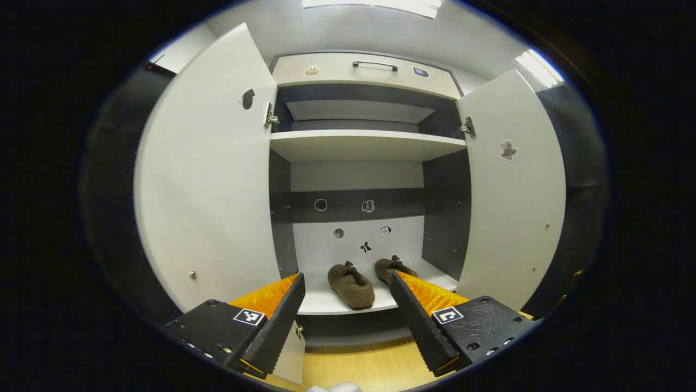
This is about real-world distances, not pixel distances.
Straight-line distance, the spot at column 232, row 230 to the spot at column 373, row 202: 47.9 centimetres.
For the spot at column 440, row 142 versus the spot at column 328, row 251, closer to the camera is the spot at column 440, row 142.
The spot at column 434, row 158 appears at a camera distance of 51.3 centimetres.
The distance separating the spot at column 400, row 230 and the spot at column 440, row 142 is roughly 38.8 centimetres.
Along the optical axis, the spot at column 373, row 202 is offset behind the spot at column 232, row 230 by 41.8 centimetres.
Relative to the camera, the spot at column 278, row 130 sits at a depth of 35.7 centimetres.
